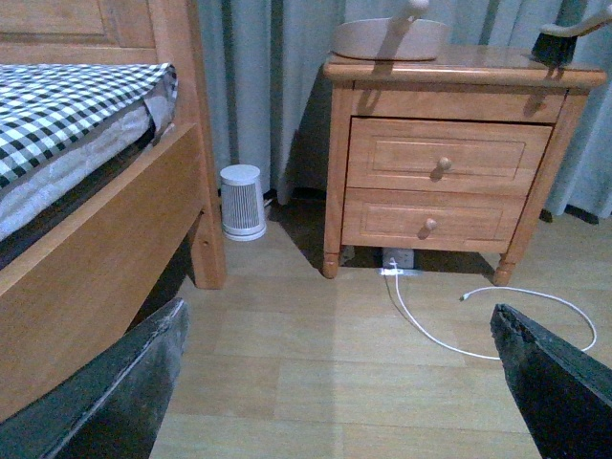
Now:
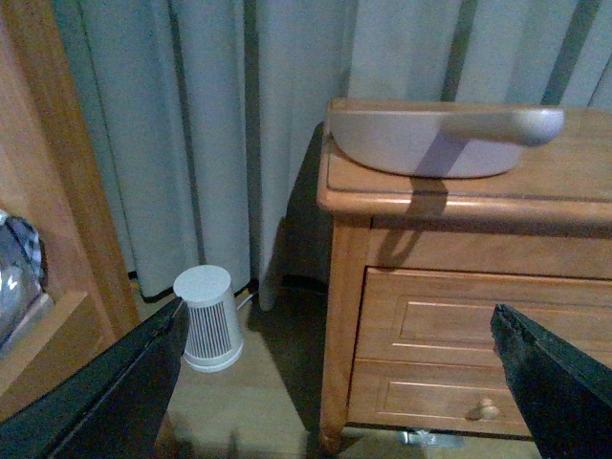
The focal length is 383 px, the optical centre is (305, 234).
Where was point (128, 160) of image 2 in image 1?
hidden
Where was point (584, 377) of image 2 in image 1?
on the gripper
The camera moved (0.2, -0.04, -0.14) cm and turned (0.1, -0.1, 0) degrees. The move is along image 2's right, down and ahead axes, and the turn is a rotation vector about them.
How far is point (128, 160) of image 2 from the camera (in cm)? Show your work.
Match in image 1: hidden, so can't triangulate
Estimated depth ≈ 73.1 cm
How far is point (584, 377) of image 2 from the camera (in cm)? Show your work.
Match in image 1: it moves with the camera, so can't triangulate
Estimated depth ≈ 7.3 cm
